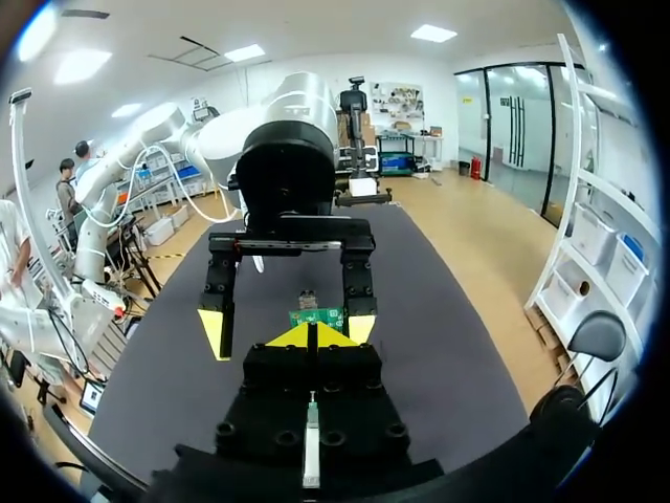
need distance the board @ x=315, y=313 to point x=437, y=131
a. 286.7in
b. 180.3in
b
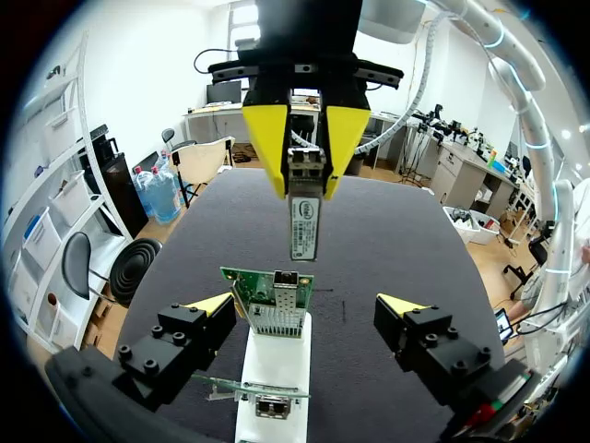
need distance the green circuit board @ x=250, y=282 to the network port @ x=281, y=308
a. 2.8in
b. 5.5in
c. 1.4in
c
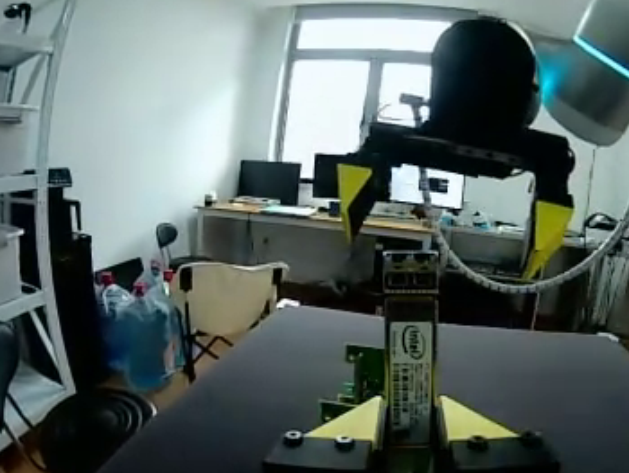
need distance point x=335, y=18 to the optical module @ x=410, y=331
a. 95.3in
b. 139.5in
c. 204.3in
b
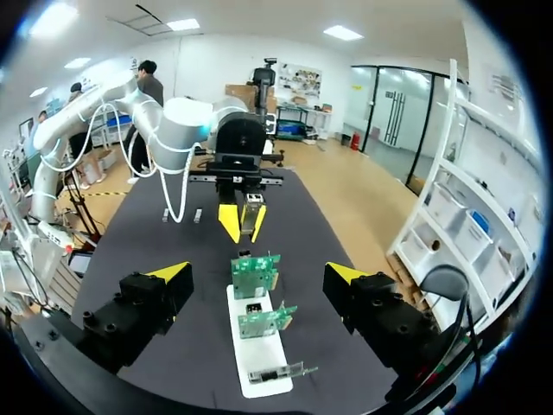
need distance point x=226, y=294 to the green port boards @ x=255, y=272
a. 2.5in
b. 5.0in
b
